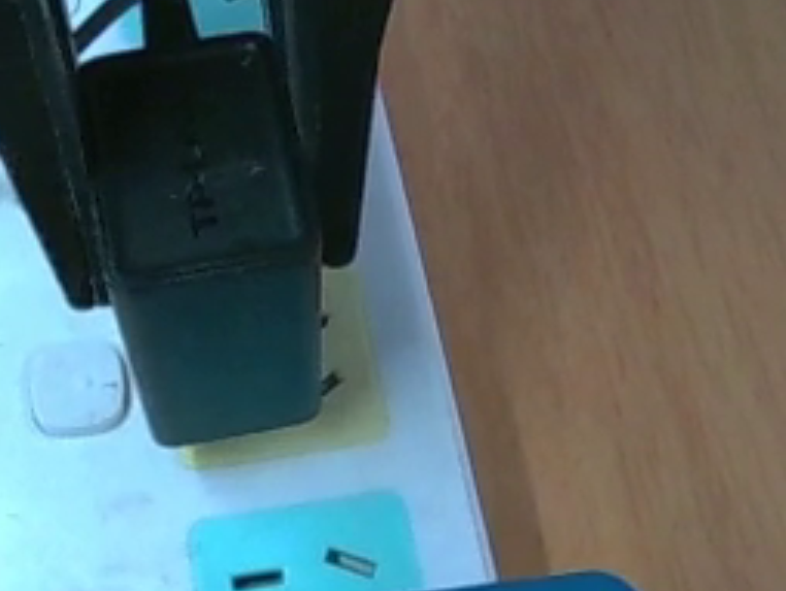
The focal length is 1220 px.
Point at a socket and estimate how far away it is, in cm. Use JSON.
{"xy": [335, 549], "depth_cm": 18.5}
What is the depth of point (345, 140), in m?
0.143
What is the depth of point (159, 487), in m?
0.190
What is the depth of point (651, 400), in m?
0.228
